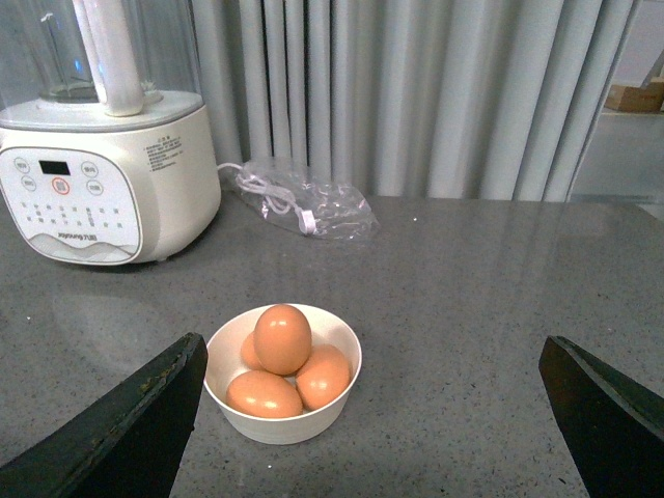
* **the egg at [282, 331] sideways correction:** 44 mm left
* **the bowl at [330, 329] sideways distance from gripper:** 10 mm left
* **fingers to the bowl forward along the gripper's pointing direction:** 198 mm
